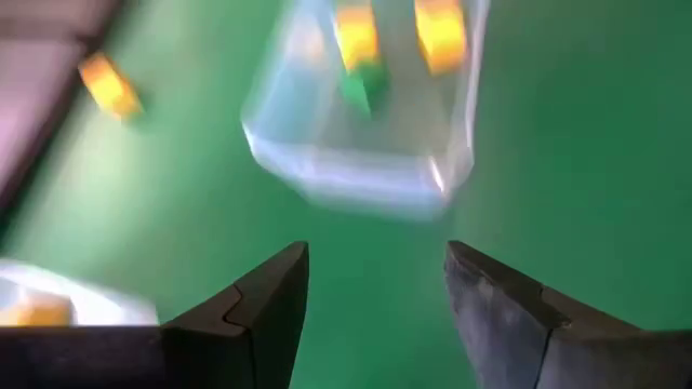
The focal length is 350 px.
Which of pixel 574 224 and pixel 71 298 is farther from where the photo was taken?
pixel 71 298

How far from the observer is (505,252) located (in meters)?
0.236

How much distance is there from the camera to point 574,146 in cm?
25.3

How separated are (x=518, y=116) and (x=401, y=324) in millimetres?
181

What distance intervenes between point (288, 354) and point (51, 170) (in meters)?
0.404

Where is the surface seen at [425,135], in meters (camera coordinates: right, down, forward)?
(0.062, -0.050, 0.281)

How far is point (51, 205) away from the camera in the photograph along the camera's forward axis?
0.339 metres

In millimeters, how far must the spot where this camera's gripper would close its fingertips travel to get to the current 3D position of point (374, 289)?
144

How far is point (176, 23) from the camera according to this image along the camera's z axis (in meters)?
0.406

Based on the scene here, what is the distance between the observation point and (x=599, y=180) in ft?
0.788

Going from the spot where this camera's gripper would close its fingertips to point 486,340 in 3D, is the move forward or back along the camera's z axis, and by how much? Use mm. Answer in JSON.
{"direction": "back", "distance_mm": 28}

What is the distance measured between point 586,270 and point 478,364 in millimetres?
182

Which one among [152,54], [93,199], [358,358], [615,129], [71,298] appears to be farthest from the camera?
[152,54]

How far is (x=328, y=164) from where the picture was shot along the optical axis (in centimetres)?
29.0

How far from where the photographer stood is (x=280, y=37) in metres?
0.360

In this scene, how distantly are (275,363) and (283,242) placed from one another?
7.97 inches

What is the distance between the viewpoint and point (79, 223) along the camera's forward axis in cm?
32.3

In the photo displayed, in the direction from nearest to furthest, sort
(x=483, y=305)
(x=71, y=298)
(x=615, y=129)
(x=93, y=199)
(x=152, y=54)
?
(x=483, y=305)
(x=615, y=129)
(x=71, y=298)
(x=93, y=199)
(x=152, y=54)

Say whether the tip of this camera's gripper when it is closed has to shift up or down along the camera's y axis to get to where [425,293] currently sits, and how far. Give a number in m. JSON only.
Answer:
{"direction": "down", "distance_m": 0.046}

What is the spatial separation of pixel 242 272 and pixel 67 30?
1.344 ft

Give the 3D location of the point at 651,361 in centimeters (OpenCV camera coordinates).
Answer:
(3.7, 2.0, 4.2)

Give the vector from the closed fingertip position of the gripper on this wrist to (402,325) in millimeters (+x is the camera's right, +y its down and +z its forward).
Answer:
(26, 66, 123)

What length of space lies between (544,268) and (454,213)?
67 mm

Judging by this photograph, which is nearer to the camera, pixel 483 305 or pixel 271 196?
pixel 483 305

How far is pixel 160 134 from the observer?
0.344m

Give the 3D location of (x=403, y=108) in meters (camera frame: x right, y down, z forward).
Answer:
(0.047, -0.075, 0.294)

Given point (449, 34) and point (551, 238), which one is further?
point (449, 34)
